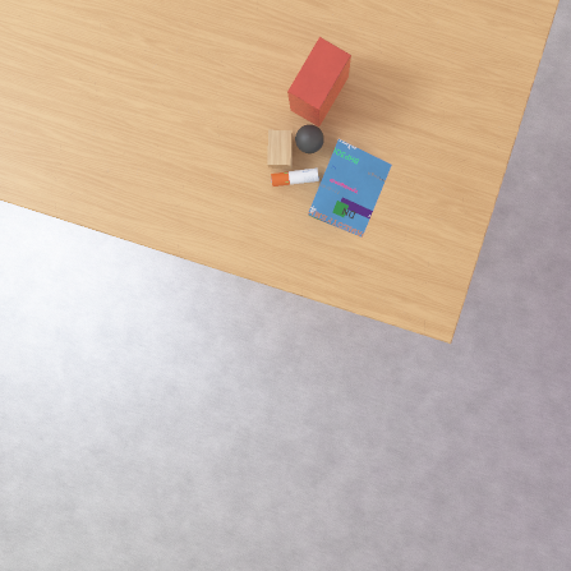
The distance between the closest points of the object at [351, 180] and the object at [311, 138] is 0.7 in.
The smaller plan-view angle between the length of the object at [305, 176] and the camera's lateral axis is 7°.
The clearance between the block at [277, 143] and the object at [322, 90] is 1.1 in.
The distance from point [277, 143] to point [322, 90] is 4.4 in.
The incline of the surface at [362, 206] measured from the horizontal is 20°.
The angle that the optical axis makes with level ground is 87°.
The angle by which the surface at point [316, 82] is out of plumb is 90°.
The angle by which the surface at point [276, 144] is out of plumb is 90°.
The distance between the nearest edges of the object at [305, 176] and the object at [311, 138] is 0.8 in.
